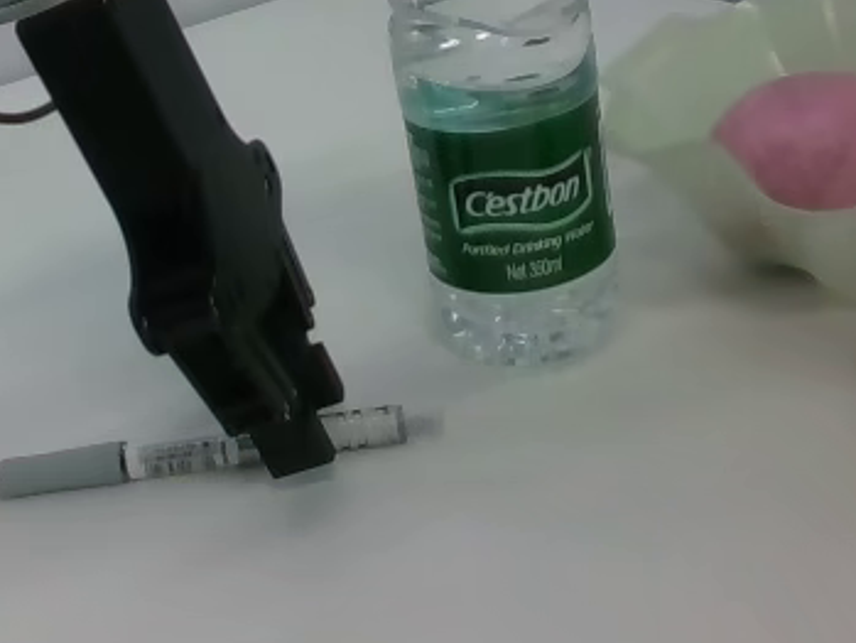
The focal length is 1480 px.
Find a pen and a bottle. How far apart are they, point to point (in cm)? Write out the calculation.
Pen: at (111, 465), depth ≈ 44.3 cm
Bottle: at (491, 25), depth ≈ 41.9 cm
Offset across the image ≈ 16.9 cm
Depth offset = 44.3 − 41.9 = 2.4 cm
Distance = √(offset across the image² + depth offset²) = √(16.9² + 2.4²) = 17.1 cm
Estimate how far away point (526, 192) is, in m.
0.43
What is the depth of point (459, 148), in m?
0.43
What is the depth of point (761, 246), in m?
0.47
